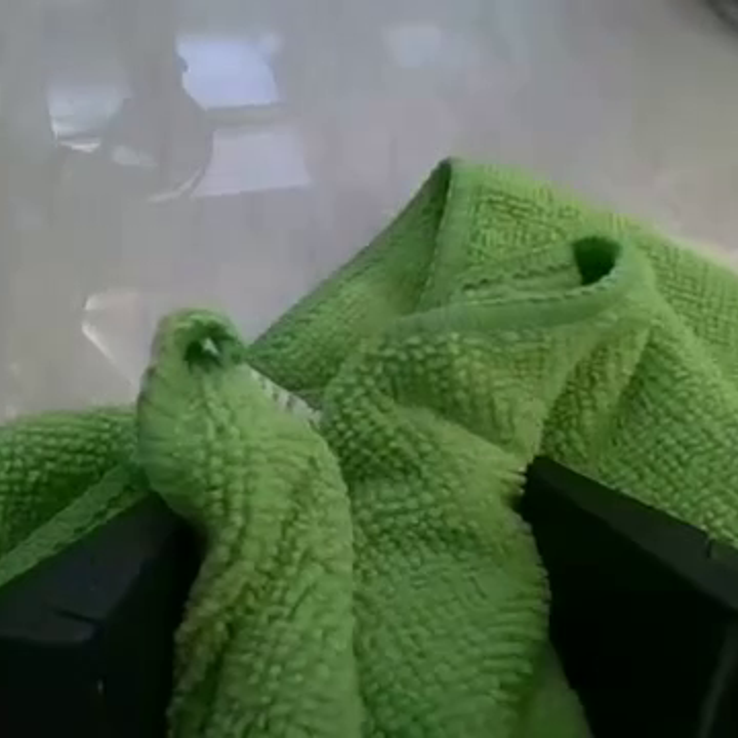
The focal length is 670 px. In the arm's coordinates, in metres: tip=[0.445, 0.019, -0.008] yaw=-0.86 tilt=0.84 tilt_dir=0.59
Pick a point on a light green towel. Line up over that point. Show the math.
Light green towel: at (468, 370)
Spot straight below the gripper: (372, 484)
Offset right in the picture ≈ 0.009 m
Offset up in the picture ≈ 0.011 m
Picture right, in the arm's axes = (cos(yaw), sin(yaw)) = (cos(-0.86), sin(-0.86)) = (0.652, -0.758)
Picture up, in the arm's axes = (-sin(yaw), cos(yaw)) = (0.758, 0.652)
Move = offset right × picture right + offset up × picture up = 0.009 × (0.652, -0.758) + 0.011 × (0.758, 0.652) = (0.014, 0.000) m
New position = tip + move = (0.445, 0.019) + (0.014, 0.000) = (0.459, 0.019) m
Length of the move = √(0.014² + 0.000²) = 0.014 m
Lined up to begin with (within 0.02 m)? 0.014 < 0.02, so yes
